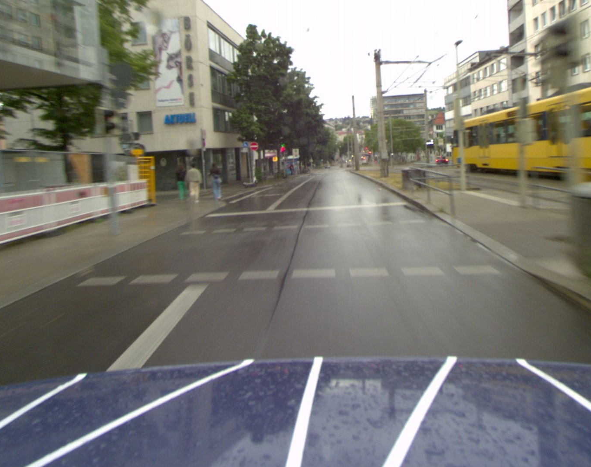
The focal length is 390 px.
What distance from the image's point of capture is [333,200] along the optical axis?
1639 cm

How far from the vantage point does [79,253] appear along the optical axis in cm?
818

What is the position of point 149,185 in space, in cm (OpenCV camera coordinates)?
(-601, -203, 1666)

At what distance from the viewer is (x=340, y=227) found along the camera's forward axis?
32.4 feet

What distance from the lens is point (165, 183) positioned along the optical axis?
2972cm

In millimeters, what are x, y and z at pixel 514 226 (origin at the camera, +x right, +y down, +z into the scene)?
(4793, -146, 8451)

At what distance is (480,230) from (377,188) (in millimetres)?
12030

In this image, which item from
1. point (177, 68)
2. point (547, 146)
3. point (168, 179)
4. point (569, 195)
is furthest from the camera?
point (168, 179)

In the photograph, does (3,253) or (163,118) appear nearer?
(3,253)

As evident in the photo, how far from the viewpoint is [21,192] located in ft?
63.7

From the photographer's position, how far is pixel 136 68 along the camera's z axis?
54.3 ft

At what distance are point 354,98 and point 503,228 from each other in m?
44.0

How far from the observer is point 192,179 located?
17194mm

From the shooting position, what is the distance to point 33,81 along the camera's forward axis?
1259 centimetres

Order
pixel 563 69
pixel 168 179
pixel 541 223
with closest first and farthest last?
pixel 563 69, pixel 541 223, pixel 168 179

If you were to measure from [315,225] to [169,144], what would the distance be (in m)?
20.5

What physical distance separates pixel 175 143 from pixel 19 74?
52.6 ft

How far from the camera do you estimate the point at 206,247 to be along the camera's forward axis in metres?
8.10

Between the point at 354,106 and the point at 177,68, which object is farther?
the point at 354,106

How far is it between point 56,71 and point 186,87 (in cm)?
1533

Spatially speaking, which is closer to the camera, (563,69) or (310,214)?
(563,69)

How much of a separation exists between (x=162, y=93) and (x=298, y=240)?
22.9 m

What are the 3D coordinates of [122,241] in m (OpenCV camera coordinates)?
(-3.84, 0.11, 9.24)
